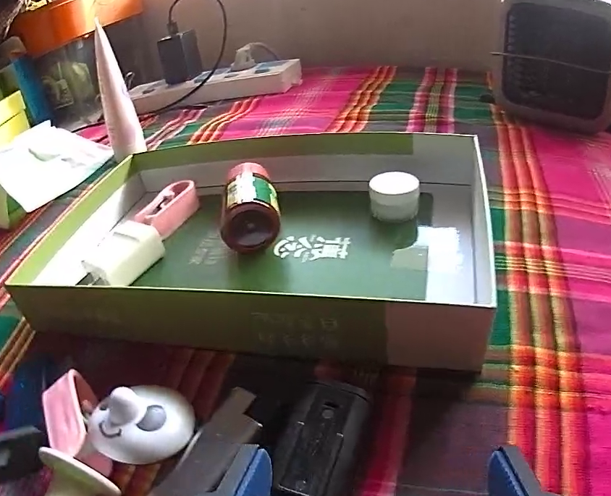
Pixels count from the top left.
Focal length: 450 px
> how far the surface at (145,40) from the surface at (486,6)
(A) 56.7 cm
(B) 111.4 cm
A
> how far the surface at (163,281) from the surface at (232,106)
(A) 51.1 cm
(B) 17.8 cm
(C) 10.5 cm
(D) 30.2 cm
D
> how far the surface at (112,258) from the surface at (158,332)
(A) 6.2 cm
(B) 27.1 cm
(C) 2.9 cm
(D) 12.9 cm
A
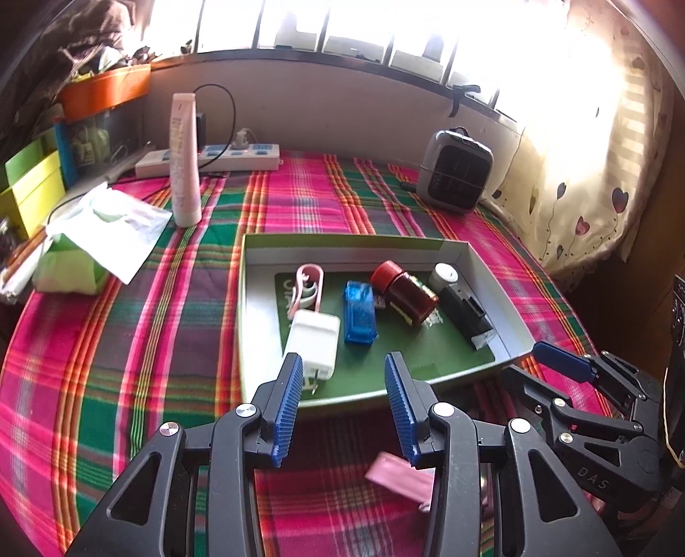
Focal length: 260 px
> how far the surface at (505,253) from the surface at (519,413)
(A) 19.5 cm
(B) 28.1 cm
B
> how far the surface at (336,305) from the surface at (189,218)
(A) 5.0 cm
(B) 2.6 cm
(C) 9.7 cm
(D) 18.7 cm
D
> how far the surface at (400,269) from the surface at (503,192)
(A) 55.0 cm
(B) 31.3 cm
A
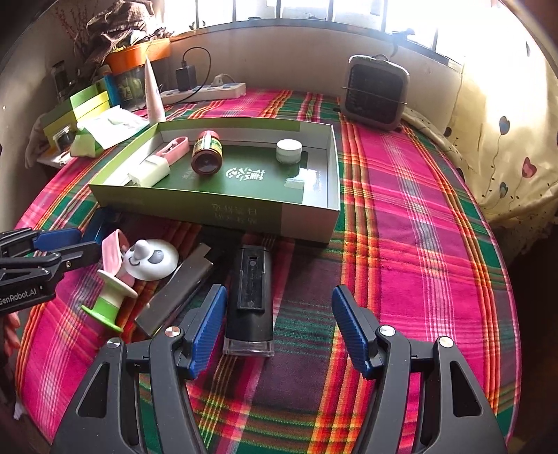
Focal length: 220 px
> how far the surface at (194,88) from the surface at (303,99)
(A) 27.8 cm
(B) 14.4 cm
(C) 54.0 cm
A
> how far the surface at (120,219) from the surface at (412,232)
(A) 27.9 cm
(B) 52.3 cm
(C) 14.9 cm
(D) 7.9 cm
A
> how far the surface at (404,251) from the surface at (315,381)
(A) 18.5 cm
(B) 42.6 cm
(C) 12.2 cm
(D) 28.1 cm
C
